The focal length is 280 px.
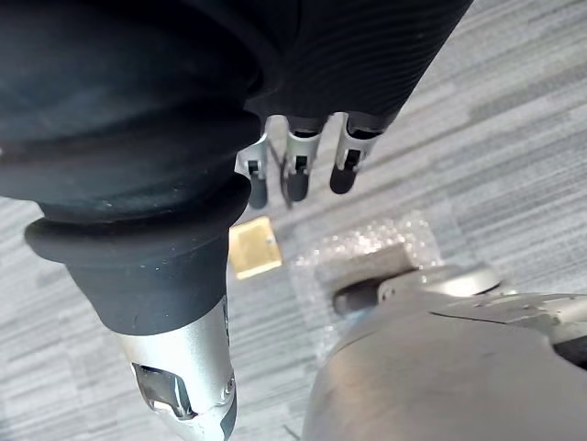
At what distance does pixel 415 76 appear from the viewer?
0.085 meters

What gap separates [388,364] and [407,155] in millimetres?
523

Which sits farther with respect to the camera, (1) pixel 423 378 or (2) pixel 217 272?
(1) pixel 423 378

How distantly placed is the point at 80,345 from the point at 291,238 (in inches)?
24.09

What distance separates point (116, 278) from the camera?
0.204 feet

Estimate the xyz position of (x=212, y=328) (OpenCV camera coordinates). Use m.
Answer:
(-0.022, 0.029, 0.083)

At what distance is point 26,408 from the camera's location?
0.739 metres

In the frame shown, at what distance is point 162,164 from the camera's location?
4.3cm

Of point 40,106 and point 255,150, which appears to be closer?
point 40,106

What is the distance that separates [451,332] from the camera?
19.1 cm

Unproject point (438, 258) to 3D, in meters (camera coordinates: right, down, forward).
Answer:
(0.317, 0.057, 0.572)

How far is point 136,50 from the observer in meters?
0.034

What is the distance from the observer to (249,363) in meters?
0.630

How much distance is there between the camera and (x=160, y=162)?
1.69 inches

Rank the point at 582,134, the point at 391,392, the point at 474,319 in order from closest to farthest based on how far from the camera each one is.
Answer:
the point at 391,392
the point at 474,319
the point at 582,134

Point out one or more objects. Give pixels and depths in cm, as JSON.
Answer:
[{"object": "brass floor plate", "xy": [254, 247], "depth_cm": 63.3}]

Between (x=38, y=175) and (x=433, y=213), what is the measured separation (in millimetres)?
640

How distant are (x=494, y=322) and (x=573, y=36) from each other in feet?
2.439
